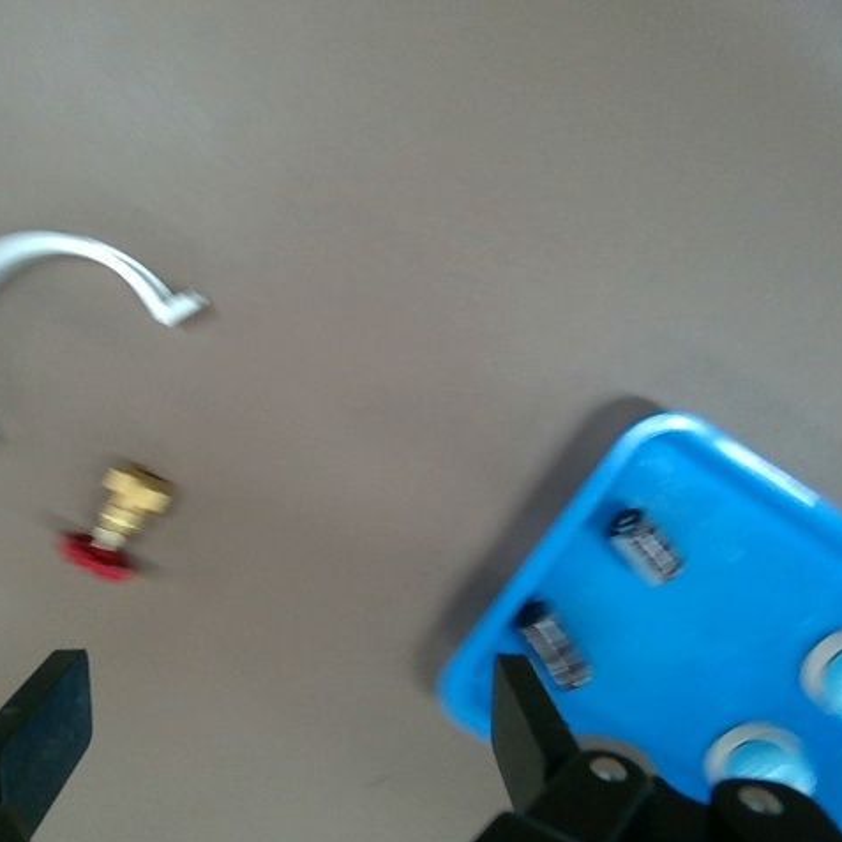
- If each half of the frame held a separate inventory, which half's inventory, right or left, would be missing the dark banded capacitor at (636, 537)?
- Left
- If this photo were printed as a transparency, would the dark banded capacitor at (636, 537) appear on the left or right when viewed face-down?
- Left
